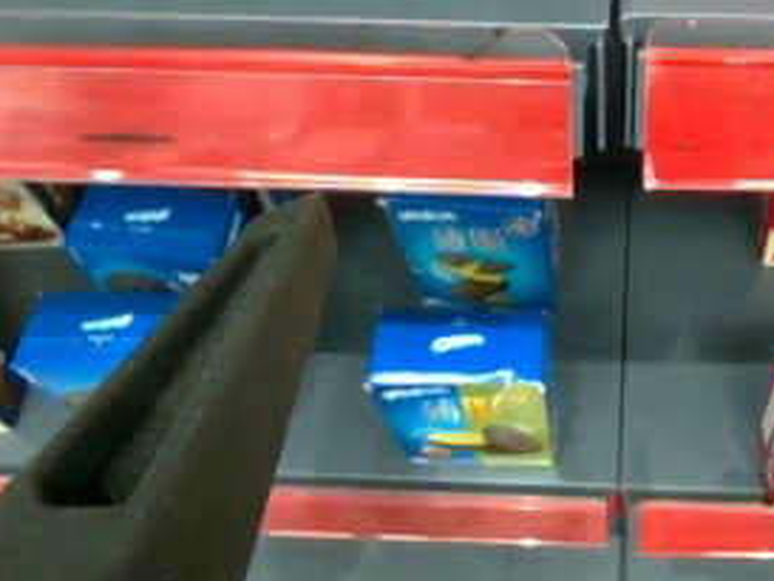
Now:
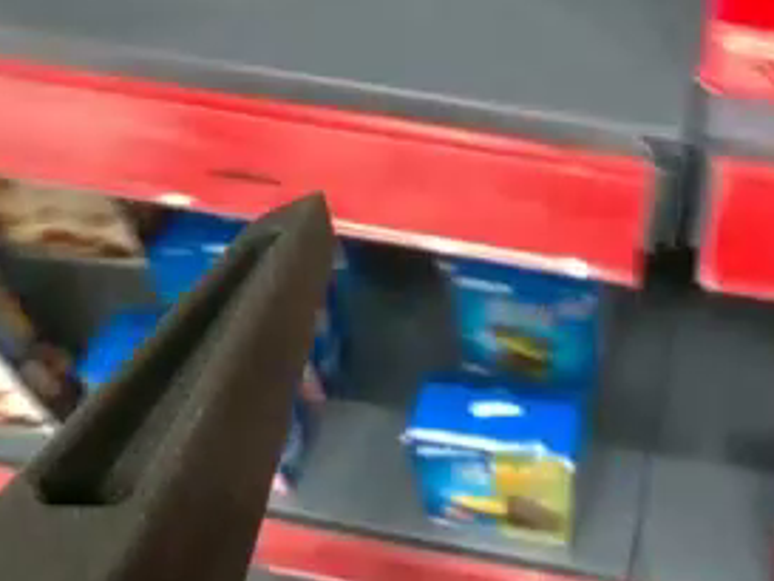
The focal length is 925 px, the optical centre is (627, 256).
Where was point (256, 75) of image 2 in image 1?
[113, 19]
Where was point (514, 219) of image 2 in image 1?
[430, 141]
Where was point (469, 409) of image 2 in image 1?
[430, 346]
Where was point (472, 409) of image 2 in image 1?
[433, 345]
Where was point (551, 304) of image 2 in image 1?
[498, 224]
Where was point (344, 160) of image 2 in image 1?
[231, 102]
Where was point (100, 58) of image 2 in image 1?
out of view
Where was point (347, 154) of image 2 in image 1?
[232, 95]
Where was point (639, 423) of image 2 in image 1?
[607, 332]
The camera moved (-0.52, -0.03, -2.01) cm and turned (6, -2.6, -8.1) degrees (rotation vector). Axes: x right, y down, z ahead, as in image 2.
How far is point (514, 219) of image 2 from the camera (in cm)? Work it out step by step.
In image 1: (430, 141)
Lens distortion: small
With the camera's turn undone = (430, 141) rotated by (-6, 2.6, 8.1) degrees = (486, 216)
Disparity in x = 486 - 514 = -28 px
Pixels from centre = 486 - 627 = -141 px
Depth = (focal length × move right - pixels from centre × move ahead) / disparity = (925 × (-0.52) - (-141) × (-2.01)) / (-28) = (-481 - 283.41) / (-28) = -764.41 / (-28) = 27.3 cm
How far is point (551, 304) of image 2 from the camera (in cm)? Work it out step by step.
In image 1: (498, 224)
Lens distortion: small
With the camera's turn undone = (498, 224) rotated by (-6, 2.6, 8.1) degrees = (539, 306)
Disparity in x = 539 - 551 = -12 px
Pixels from centre = 539 - 627 = -88 px
Depth = (focal length × move right - pixels from centre × move ahead) / disparity = (925 × (-0.52) - (-88) × (-2.01)) / (-12) = (-481 - 176.88) / (-12) = -657.88 / (-12) = 54.8 cm
